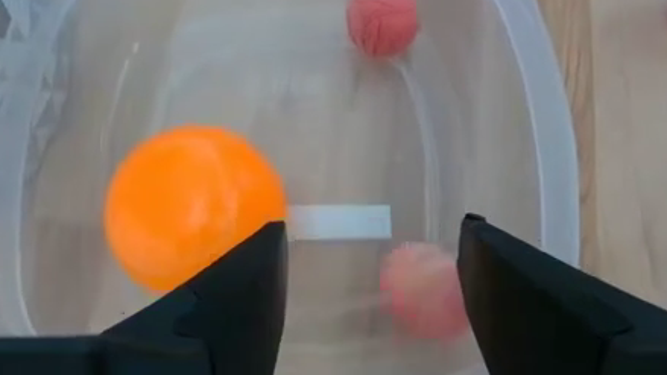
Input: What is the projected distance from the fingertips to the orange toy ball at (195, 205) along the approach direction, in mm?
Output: Approx. 24 millimeters
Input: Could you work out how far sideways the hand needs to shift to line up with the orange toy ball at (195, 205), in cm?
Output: 4.5 centimeters left
